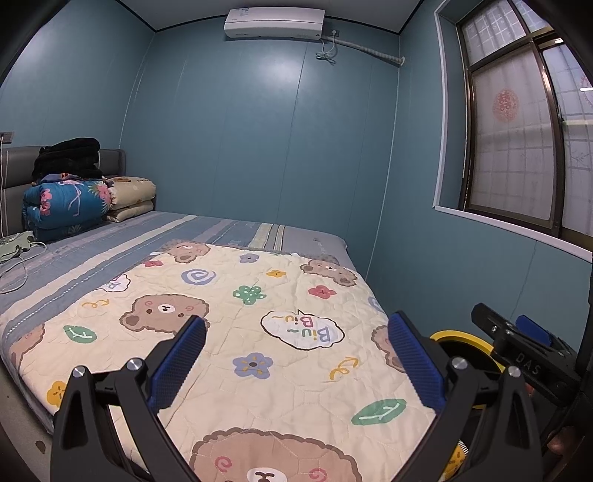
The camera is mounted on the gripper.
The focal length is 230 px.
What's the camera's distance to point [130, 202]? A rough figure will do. 1437 mm
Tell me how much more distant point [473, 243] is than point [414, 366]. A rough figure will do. 610 mm
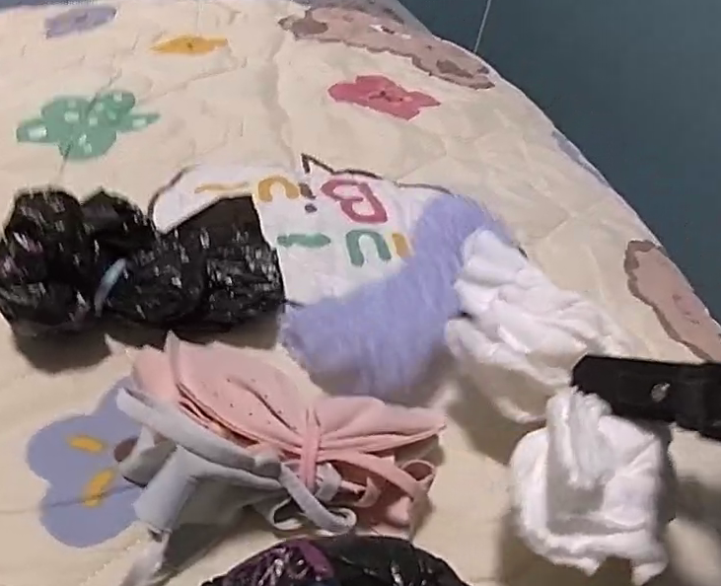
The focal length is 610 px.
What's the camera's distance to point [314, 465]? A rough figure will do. 177 mm
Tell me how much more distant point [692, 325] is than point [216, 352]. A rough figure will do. 99 mm
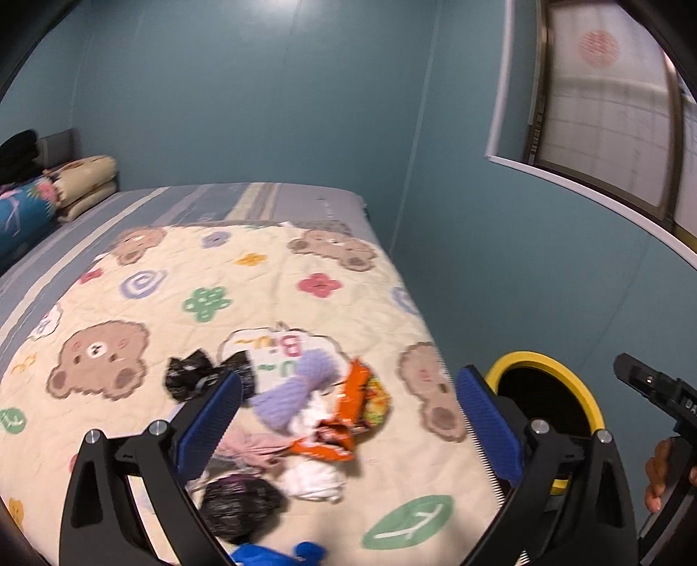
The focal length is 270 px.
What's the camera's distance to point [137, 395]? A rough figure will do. 270 mm
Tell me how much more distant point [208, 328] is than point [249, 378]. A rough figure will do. 69 mm
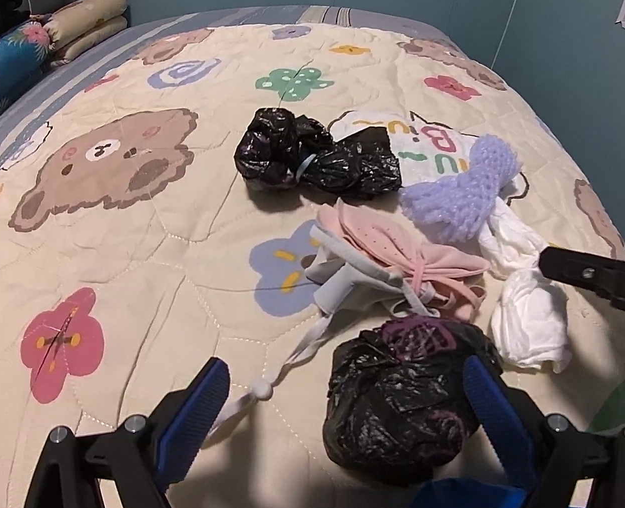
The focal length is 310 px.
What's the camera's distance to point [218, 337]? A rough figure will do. 154 mm
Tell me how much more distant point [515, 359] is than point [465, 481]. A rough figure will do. 40 mm
